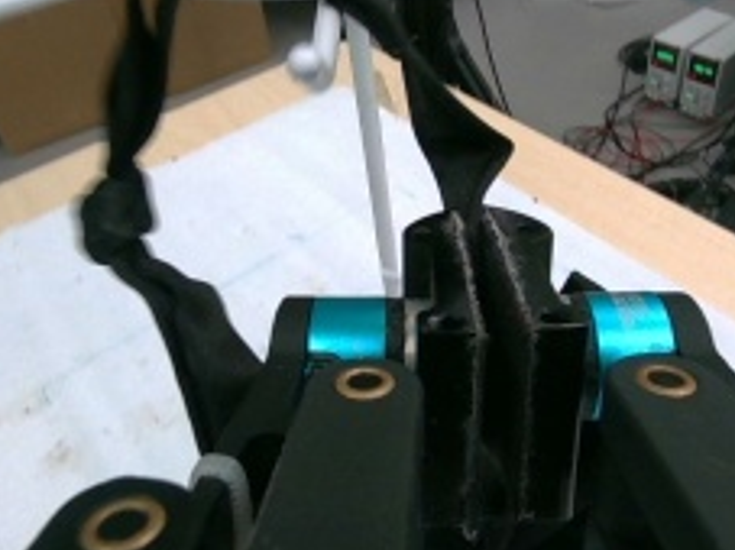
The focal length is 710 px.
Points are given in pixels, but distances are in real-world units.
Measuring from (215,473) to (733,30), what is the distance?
5.995 feet

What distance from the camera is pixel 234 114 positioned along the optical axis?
1.699 feet

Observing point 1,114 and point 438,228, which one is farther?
point 1,114

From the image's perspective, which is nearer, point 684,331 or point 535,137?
point 684,331

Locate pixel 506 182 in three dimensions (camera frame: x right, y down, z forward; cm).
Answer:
(8.6, -5.7, 42.8)

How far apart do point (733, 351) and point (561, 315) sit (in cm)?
25.8

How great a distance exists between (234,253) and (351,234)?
0.211 feet

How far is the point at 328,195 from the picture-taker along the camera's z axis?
0.415m

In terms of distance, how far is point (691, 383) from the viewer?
0.226ft

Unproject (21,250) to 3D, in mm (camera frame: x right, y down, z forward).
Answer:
(-199, -14, 413)

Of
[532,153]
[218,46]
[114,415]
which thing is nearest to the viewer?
[114,415]

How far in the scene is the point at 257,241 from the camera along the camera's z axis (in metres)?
0.393

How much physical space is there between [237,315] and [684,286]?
226 mm

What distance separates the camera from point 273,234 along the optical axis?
39.6 centimetres

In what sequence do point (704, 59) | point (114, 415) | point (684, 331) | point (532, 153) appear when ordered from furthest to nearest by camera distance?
point (704, 59)
point (532, 153)
point (114, 415)
point (684, 331)

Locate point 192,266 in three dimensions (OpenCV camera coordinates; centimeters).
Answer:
(-9.4, -0.5, 38.3)

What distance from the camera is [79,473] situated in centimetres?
29.7

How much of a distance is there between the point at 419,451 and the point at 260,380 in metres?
0.025

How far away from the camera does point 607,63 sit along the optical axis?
6.035 ft

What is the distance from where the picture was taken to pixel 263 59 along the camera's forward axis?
1.999 metres

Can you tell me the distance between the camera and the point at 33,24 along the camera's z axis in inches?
65.47

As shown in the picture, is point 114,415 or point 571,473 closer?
point 571,473

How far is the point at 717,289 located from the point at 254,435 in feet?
1.097
